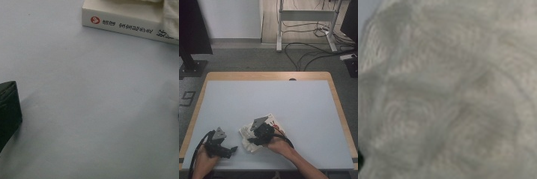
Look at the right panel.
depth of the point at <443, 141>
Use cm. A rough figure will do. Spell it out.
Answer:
six centimetres
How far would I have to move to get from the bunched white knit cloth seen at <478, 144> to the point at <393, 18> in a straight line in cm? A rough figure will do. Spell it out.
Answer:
three centimetres
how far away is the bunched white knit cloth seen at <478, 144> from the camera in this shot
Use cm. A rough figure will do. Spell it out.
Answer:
six centimetres
